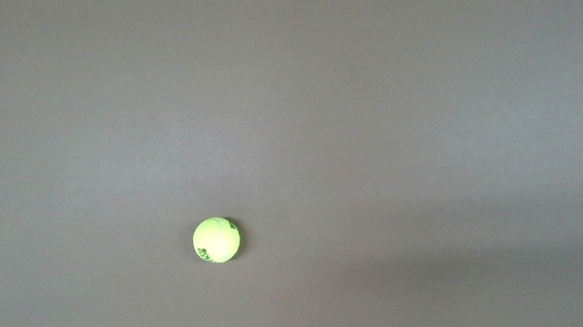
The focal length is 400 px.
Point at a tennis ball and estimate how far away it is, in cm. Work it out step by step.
Position in the image: (217, 238)
Edge pixels: (193, 240), (239, 240)
Size in pixels = 239 − 193 = 46 px
Actual size ≈ 6.7 cm
Depth = focal length × actual size ÷ size in pixels = 400 × 6.7 ÷ 46 = 58.3 cm
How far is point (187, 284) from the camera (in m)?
0.643
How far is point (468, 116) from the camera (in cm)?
60.2
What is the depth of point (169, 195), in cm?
63.0
